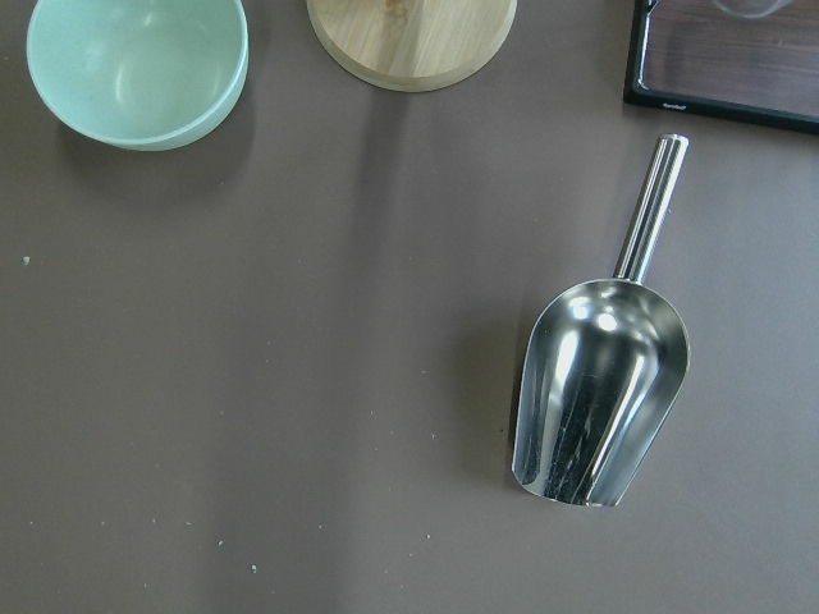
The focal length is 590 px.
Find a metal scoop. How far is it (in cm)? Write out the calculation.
Pixel: (607, 352)
Opposite edges: (560, 294), (687, 349)
Size in pixels = √((687 − 560)² + (349 − 294)²) = 138 px
Actual size ≈ 8.3 cm
Distance = focal length × actual size ÷ size in pixels = 590 × 8.3 ÷ 138 = 35.5 cm
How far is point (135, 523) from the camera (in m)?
0.381
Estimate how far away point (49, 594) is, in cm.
37.5
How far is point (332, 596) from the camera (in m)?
0.378
